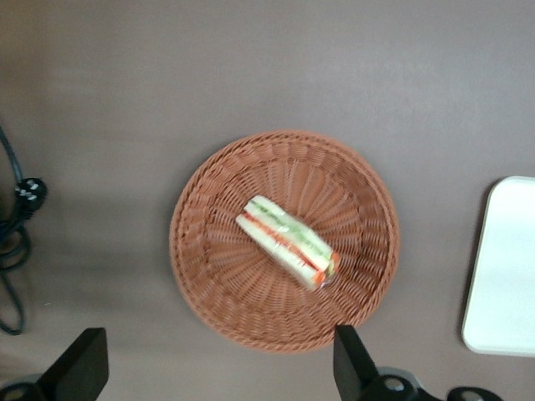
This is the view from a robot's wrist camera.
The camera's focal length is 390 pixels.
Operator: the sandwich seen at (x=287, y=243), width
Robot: Approximately 53 millimeters.
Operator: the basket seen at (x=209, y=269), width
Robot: Approximately 294 millimeters.
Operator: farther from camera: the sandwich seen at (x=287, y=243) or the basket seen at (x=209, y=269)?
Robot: The basket.
